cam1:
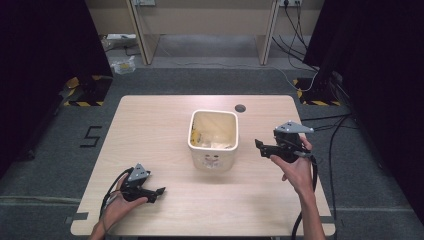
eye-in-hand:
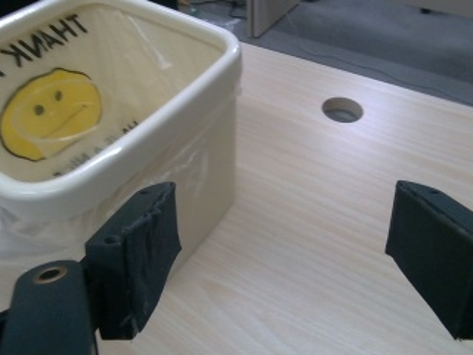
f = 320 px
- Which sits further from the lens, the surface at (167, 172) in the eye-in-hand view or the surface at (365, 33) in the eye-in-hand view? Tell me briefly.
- The surface at (365, 33) in the eye-in-hand view.
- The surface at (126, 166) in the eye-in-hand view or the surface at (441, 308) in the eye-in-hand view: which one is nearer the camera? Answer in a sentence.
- The surface at (441, 308) in the eye-in-hand view is closer to the camera.
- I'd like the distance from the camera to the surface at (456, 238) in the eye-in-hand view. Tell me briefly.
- Roughly 68 millimetres from the viewpoint.
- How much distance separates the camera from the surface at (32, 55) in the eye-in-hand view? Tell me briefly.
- Somewhere near 242 millimetres.
